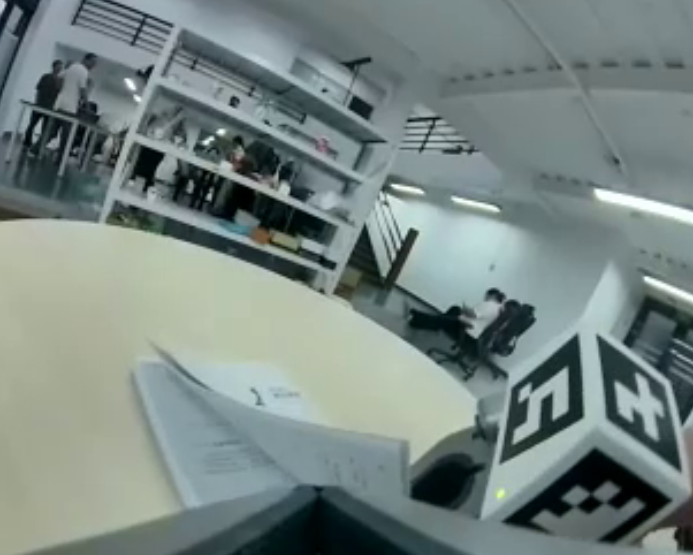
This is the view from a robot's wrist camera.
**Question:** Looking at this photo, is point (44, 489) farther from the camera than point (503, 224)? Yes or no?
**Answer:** No.

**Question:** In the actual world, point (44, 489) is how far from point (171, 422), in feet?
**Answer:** About 0.4ft.

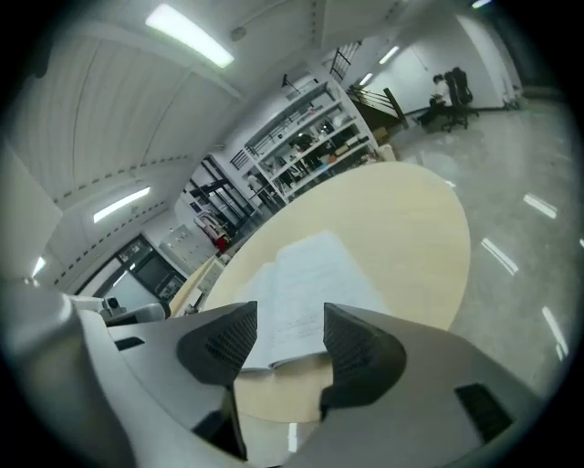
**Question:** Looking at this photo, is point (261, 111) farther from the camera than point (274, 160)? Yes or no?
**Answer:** Yes.

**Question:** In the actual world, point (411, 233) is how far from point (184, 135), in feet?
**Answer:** About 11.7ft.

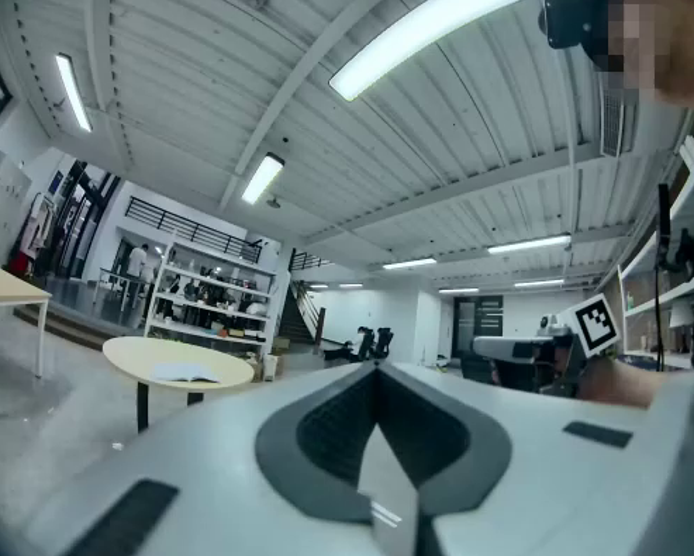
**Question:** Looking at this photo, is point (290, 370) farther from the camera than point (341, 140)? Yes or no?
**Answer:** Yes.

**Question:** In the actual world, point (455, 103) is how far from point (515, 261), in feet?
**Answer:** About 13.3ft.

